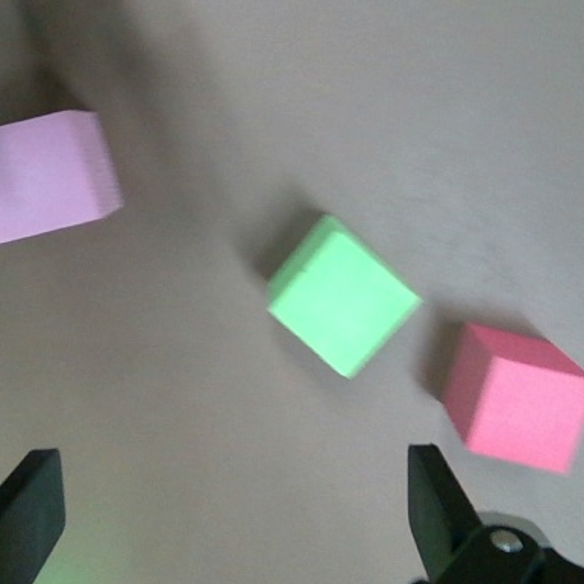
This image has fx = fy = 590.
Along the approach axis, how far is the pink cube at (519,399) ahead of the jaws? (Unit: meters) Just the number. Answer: 0.158
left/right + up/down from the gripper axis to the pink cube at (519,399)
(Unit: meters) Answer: right by 0.150 / down by 0.049
